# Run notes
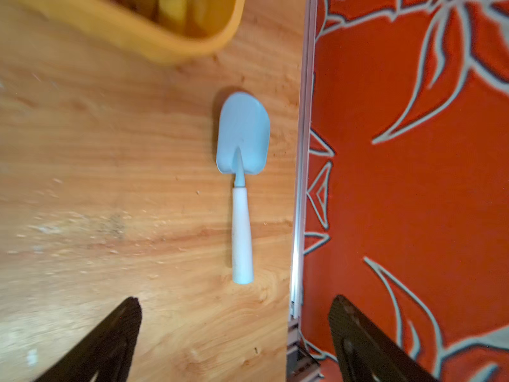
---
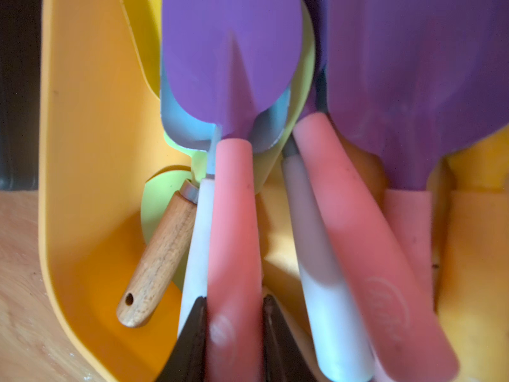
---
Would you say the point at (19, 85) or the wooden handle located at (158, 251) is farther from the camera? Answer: The point at (19, 85)
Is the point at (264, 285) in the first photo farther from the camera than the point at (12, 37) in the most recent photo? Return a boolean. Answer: True
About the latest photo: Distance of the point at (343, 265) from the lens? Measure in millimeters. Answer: 94 mm
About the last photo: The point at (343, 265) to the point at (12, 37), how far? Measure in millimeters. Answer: 276 mm
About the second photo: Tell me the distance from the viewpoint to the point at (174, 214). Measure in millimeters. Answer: 136 mm
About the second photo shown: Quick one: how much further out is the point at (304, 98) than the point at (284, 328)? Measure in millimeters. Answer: 29 mm
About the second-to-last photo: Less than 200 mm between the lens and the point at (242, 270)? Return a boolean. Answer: False
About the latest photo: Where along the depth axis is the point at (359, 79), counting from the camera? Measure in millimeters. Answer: 109 mm
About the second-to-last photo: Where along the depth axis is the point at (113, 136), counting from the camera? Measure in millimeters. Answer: 178 mm
